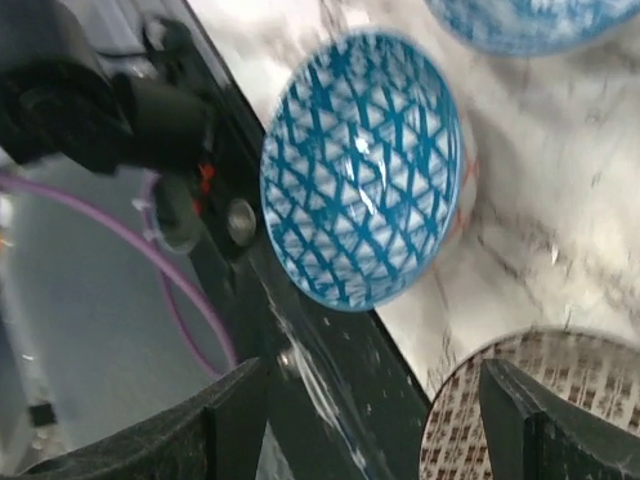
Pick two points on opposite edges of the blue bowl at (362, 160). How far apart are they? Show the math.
Actual size: about 11.5 cm
Edge pixels: (336, 307), (385, 34)
Size in pixels = sqrt((385 - 336)^2 + (307 - 34)^2) = 277 px
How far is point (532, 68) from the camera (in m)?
0.222
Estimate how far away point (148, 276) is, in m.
0.451
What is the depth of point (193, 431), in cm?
9.2
